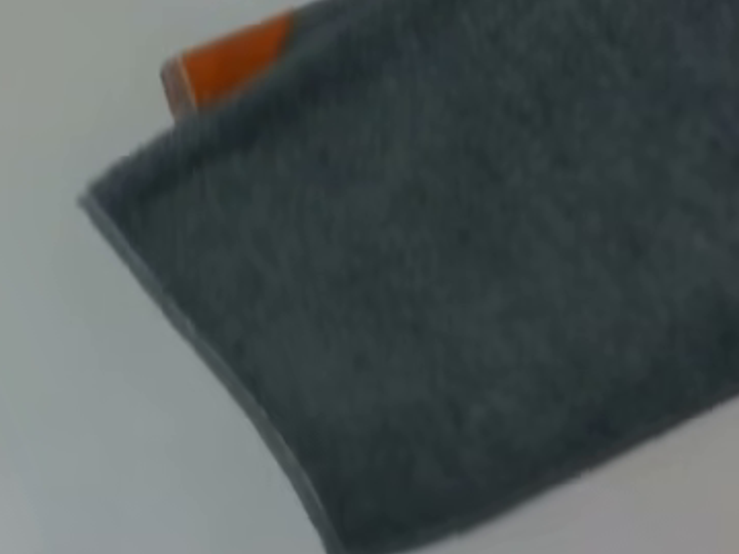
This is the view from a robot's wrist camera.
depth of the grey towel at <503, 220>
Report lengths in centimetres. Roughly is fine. About 36 cm
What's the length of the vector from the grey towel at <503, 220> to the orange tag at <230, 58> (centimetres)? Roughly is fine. About 9 cm
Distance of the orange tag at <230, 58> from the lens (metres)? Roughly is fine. About 0.38 m
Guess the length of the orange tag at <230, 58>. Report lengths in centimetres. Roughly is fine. About 4 cm
